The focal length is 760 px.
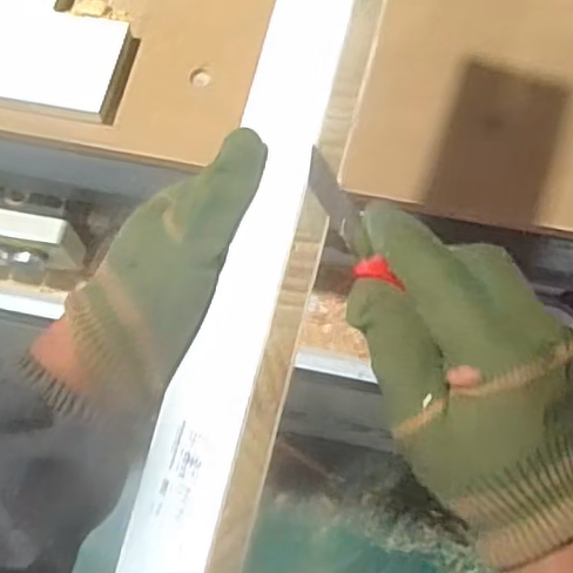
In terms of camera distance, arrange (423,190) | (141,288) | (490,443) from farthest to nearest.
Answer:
(423,190), (141,288), (490,443)

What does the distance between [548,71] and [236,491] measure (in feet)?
1.579

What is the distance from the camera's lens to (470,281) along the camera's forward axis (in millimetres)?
319

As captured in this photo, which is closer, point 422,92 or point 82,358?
point 82,358

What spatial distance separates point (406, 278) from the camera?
32.4 centimetres

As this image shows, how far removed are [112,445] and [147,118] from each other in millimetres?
337

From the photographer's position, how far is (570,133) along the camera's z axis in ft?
2.010

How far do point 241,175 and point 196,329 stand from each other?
0.077 meters

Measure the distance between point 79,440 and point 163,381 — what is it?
0.047 meters

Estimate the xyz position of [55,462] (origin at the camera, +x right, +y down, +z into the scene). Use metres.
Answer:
(-0.105, 0.079, 0.350)

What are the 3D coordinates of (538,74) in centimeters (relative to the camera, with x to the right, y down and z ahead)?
(21.1, -17.9, 63.4)

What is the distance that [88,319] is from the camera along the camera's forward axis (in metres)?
0.363

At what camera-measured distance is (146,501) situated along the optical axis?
0.360 meters

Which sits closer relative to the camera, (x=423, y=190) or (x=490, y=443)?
(x=490, y=443)

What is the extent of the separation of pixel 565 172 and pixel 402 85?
14.7cm

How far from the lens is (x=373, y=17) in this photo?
348 millimetres

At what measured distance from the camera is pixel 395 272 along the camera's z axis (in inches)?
12.92

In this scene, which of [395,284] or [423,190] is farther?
[423,190]

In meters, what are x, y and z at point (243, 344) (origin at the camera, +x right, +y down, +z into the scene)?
(-0.018, 0.024, 0.328)

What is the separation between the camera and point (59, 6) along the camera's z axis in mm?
646

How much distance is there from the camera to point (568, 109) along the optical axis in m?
0.620

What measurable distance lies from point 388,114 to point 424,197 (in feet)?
0.251

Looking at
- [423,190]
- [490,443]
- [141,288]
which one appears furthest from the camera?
[423,190]
